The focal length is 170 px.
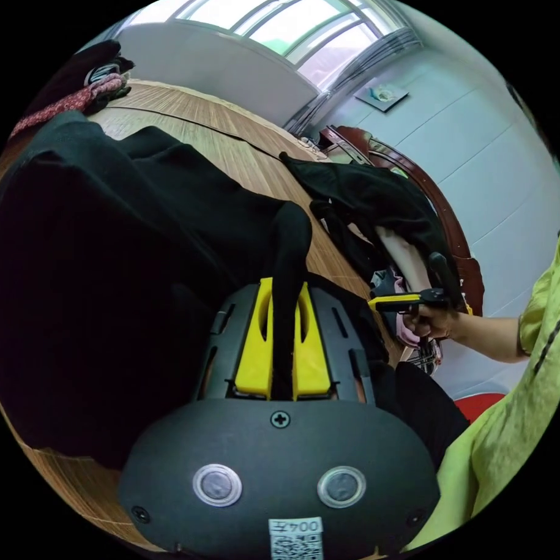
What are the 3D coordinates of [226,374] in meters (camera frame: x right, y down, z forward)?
(-0.022, 0.039, 0.063)

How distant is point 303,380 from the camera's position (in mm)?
62

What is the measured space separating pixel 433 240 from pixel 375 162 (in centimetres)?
129.3

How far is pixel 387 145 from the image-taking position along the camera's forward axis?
1.142 meters

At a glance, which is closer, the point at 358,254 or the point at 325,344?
the point at 325,344

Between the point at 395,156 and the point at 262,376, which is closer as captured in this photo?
the point at 262,376

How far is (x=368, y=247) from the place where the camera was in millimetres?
540

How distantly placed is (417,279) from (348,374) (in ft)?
1.864

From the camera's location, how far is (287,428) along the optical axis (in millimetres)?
42

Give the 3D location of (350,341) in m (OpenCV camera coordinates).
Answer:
(0.035, 0.030, 0.077)

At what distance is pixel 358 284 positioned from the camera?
40.3 cm

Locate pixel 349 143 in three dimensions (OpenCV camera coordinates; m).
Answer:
(0.664, -1.321, 1.287)

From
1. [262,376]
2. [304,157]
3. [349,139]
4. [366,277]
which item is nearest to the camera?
[262,376]

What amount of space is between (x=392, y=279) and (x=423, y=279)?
0.386 ft

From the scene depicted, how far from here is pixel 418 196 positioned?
462 mm

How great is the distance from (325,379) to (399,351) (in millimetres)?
450

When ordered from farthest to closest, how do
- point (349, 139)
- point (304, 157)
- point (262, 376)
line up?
point (349, 139)
point (304, 157)
point (262, 376)

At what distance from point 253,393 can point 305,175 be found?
0.642 meters

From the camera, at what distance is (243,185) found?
0.289 m

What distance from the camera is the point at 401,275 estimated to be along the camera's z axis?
48.8cm

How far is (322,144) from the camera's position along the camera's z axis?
154.9cm
